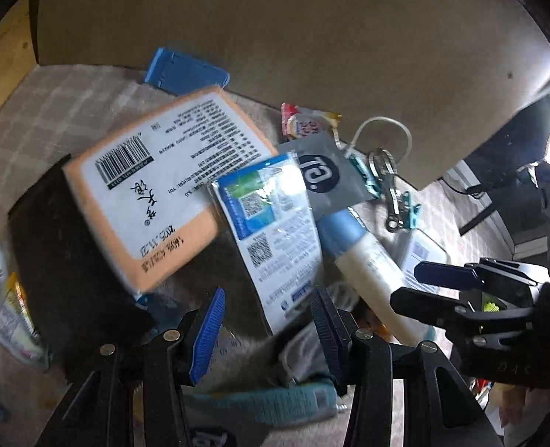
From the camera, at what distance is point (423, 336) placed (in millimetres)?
120

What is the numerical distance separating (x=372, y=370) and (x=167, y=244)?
9.6cm

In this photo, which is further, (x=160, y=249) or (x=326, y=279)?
(x=326, y=279)

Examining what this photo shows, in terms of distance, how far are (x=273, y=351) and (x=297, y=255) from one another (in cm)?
7.9

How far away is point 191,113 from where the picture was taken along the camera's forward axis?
11.4 centimetres

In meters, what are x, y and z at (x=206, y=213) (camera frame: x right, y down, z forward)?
(-0.033, -0.005, 0.106)

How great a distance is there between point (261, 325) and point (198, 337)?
86 mm

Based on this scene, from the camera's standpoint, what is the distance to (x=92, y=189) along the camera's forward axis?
3.26 inches

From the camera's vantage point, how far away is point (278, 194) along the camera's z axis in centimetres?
12.6

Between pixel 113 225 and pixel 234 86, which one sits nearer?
pixel 113 225

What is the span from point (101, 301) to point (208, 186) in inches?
3.71

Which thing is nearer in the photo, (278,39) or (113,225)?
(113,225)

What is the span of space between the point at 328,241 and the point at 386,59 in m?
0.16

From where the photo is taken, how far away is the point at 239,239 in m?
0.11

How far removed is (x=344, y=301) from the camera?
15.8cm

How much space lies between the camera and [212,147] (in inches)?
4.50

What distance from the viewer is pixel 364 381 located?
5.2 centimetres

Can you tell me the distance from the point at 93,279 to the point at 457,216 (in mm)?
516

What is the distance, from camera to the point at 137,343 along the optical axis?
0.10 m

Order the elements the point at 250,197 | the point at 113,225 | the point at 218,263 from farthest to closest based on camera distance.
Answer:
1. the point at 218,263
2. the point at 250,197
3. the point at 113,225

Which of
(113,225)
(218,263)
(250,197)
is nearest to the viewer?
(113,225)

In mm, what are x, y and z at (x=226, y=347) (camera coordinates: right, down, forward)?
(-34, 88, 141)

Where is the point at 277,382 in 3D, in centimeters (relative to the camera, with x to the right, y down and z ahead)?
(0.2, 11.5, 13.6)
